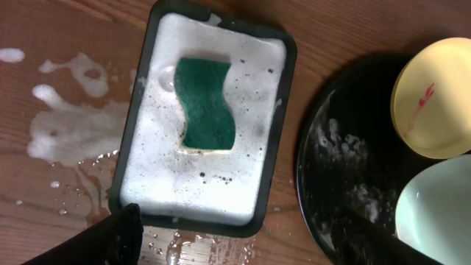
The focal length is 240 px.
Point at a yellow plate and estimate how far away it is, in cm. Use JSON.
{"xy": [430, 99], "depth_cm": 37.4}
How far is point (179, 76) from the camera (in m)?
0.31
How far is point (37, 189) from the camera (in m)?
0.29
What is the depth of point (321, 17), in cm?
36.1
